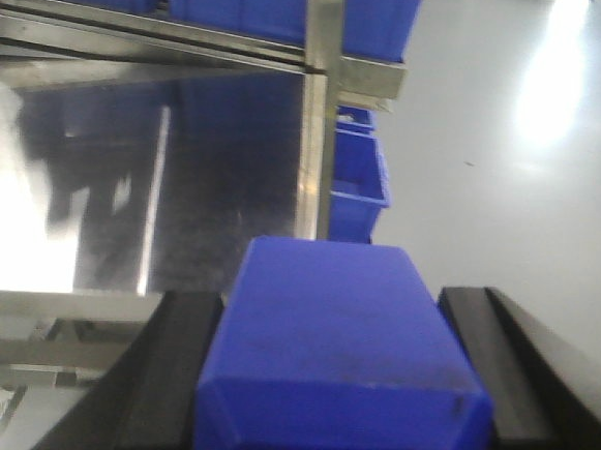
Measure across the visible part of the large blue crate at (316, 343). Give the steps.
Actual size ~ 3.9 cm
Opposite edges: (212, 343), (456, 343)
Size in pixels = 456 - 212 = 244 px
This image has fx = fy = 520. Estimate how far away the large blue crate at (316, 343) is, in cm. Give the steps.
Depth = focal length * actual size / size in pixels = 520 * 3.9 / 244 = 8.3 cm
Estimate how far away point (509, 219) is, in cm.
167.9
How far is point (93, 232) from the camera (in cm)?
52.3
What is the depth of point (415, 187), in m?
1.804
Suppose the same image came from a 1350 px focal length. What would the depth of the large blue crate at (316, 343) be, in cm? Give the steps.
Depth = focal length * actual size / size in pixels = 1350 * 3.9 / 244 = 21.6 cm
